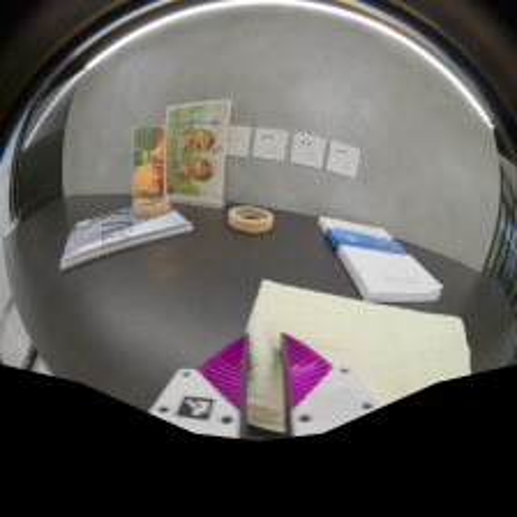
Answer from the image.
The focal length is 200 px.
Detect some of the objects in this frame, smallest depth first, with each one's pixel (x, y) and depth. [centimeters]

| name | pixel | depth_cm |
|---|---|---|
| white and blue book | [93, 238] | 32.0 |
| white and blue book | [379, 266] | 33.0 |
| beige tape roll | [162, 206] | 44.6 |
| beige tape roll | [245, 218] | 47.2 |
| white wall socket | [342, 160] | 47.3 |
| white wall socket | [308, 151] | 47.9 |
| white wall socket | [268, 144] | 48.9 |
| white wall socket | [238, 137] | 49.0 |

